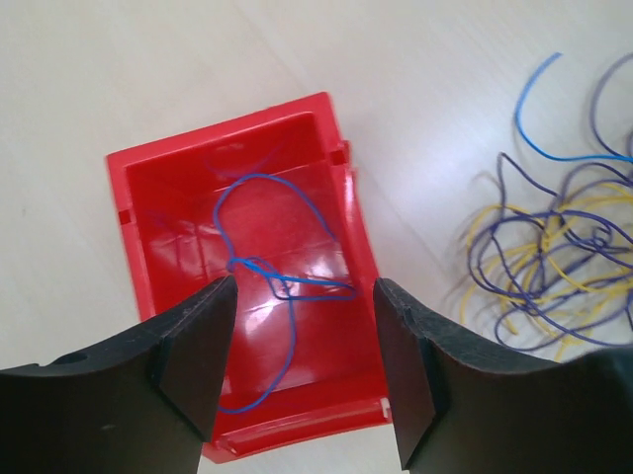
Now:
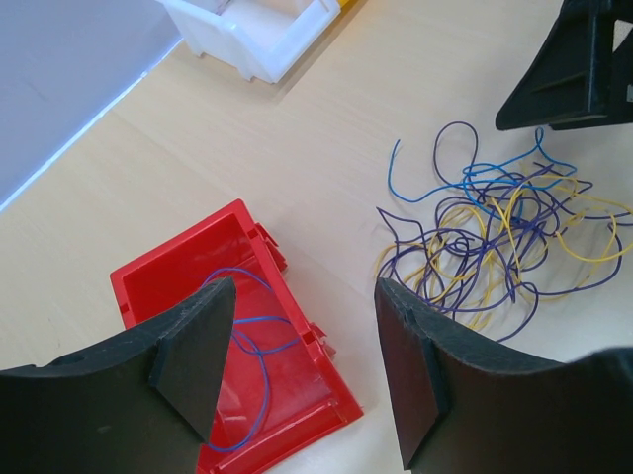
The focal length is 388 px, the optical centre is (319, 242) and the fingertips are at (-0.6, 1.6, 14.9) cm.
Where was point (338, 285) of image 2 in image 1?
[410, 237]
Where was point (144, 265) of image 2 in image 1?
[160, 157]
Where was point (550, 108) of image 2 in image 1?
out of view
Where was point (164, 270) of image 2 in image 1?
[187, 165]
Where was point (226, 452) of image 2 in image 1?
[237, 415]
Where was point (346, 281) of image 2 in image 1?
[420, 235]
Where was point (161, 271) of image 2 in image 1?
[183, 166]
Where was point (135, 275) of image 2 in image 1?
[143, 165]
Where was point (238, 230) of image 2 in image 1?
[303, 134]
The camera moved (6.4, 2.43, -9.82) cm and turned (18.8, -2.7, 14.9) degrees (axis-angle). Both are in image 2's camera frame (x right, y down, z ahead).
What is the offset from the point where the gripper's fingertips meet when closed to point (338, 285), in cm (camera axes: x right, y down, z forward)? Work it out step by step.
In image 1: (410, 237)
Lens distortion: small
Corrected for the turn = (410, 237) rotated by (-18.8, 2.7, -14.9) degrees = (446, 340)
Parallax in x = 446 − 338 = 108 px
Pixels from centre = 446 − 319 = 127 px
Depth = (focal length × move right − pixels from centre × move ahead) ÷ parallax = (388 × 6.4 − 127 × (-9.82)) ÷ 108 = (2483.2 − (-1247.14)) ÷ 108 = 3730.34 ÷ 108 = 34.5 cm
Right of the camera = (x − centre x) × depth ÷ focal length = (338 − 319) × 34.5 ÷ 388 = 1.7 cm
Down from the camera = (y − centre y) × depth ÷ focal length = (285 − 242) × 34.5 ÷ 388 = 3.8 cm
From the fingertips = (right, down, depth) − fingertips = (1.7, 3.8, 34.5) − (-0.6, 1.6, 14.9) = (2.3, 2.2, 19.6) cm
Between the fingers? no
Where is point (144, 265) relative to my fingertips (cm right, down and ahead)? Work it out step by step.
In image 1: (160, 157)
Lens distortion: small
Corrected for the turn = (160, 157) rotated by (-18.8, 2.7, -14.9) degrees = (181, 325)
Parallax in y = 325 − 265 = 60 px
Pixels from centre = 325 − 242 = 83 px
Depth = (focal length × move down − pixels from centre × move ahead) ÷ parallax = (388 × 2.43 − 83 × (-9.82)) ÷ 60 = (942.84 − (-815.06)) ÷ 60 = 1757.9 ÷ 60 = 29.3 cm
Right of the camera = (x − centre x) × depth ÷ focal length = (144 − 319) × 29.3 ÷ 388 = -13.2 cm
Down from the camera = (y − centre y) × depth ÷ focal length = (265 − 242) × 29.3 ÷ 388 = 1.7 cm
From the fingertips = (right, down, depth) − fingertips = (-13.2, 1.7, 29.3) − (-0.6, 1.6, 14.9) = (-12.6, 0.1, 14.4) cm
Between the fingers? no
